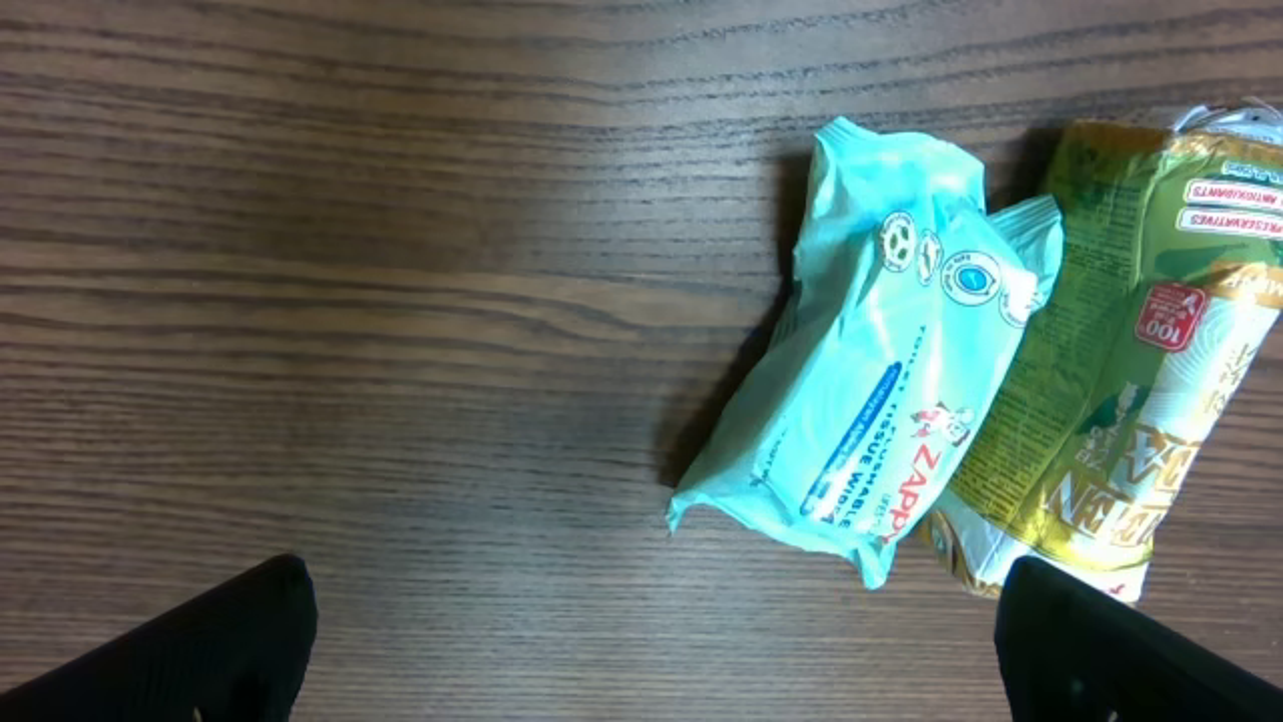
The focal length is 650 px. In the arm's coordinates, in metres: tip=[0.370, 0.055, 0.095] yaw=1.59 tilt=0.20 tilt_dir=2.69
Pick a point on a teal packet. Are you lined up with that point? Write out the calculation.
Teal packet: pixel (925, 277)
Where the gripper would land: (609, 380)
Gap right in the image ≈ 0.077 m
Gap up in the image ≈ 0.036 m
Image right, in the arm's axes = (cos(yaw), sin(yaw)) = (cos(1.59), sin(1.59)) = (-0.019, 1.000)
Image up, in the arm's axes = (-sin(yaw), cos(yaw)) = (-1.000, -0.019)
Move = gap right × image right + gap up × image up = 0.077 × (-0.019, 1.000) + 0.036 × (-1.000, -0.019) = (-0.037, 0.076) m
New position = tip + move = (0.370, 0.055) + (-0.037, 0.076) = (0.333, 0.131) m
Distance to move = √((-0.037)² + 0.076²) = 0.085 m
Lined up (within 0.02 m)? 0.085 ≥ 0.02, so no
